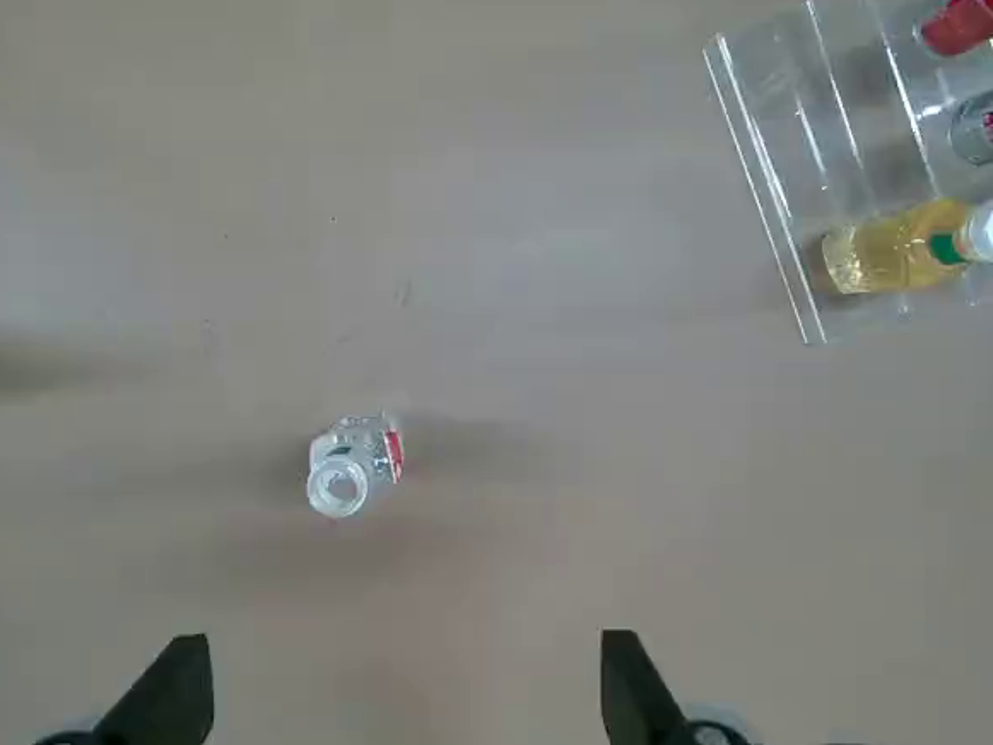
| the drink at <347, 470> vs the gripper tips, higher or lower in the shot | Higher |
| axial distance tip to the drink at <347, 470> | 29.0 centimeters |
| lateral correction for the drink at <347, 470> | Left |
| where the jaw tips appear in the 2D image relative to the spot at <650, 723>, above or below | Above |
